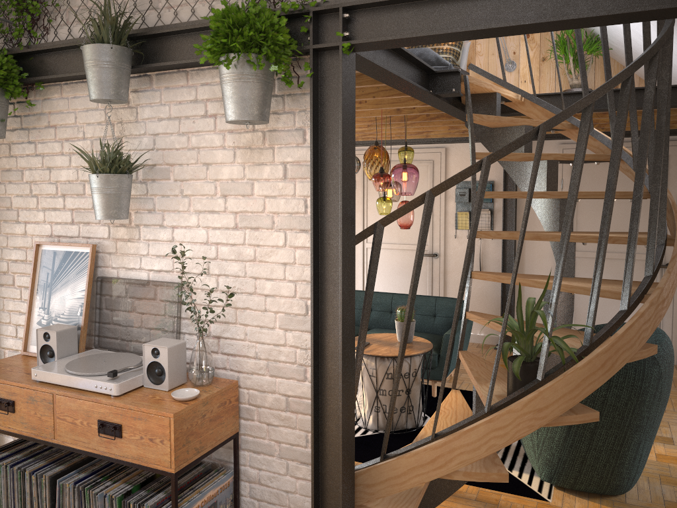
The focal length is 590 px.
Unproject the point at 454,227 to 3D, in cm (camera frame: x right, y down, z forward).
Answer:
(138, -1, 696)

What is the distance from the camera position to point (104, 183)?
255cm

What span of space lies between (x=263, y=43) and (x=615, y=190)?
5.10ft

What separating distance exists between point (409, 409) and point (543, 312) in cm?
217

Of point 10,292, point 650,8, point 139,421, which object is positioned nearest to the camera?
point 650,8

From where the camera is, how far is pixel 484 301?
22.5ft

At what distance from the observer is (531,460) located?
3633mm

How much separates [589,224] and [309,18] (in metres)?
5.02

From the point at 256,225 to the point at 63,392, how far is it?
1.06 meters

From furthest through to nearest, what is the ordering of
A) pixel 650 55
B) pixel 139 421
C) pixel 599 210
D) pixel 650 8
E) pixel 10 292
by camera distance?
1. pixel 599 210
2. pixel 10 292
3. pixel 650 55
4. pixel 139 421
5. pixel 650 8

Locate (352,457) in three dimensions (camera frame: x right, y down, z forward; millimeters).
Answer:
(59, 944, 2424)

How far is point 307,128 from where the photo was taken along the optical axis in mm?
2408

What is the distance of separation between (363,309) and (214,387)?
72 centimetres

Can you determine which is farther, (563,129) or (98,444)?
(563,129)

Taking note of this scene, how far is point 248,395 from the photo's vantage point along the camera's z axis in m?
2.61

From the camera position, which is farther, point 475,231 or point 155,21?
point 155,21

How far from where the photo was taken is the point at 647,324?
98.6 inches

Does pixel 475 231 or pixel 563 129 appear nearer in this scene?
pixel 475 231

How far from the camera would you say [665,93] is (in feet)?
8.92

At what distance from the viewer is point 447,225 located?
6.99m

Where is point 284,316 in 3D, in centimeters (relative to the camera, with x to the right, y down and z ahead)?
(-23, 37, 250)

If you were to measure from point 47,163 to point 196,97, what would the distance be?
1.00m

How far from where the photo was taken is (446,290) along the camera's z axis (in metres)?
7.05
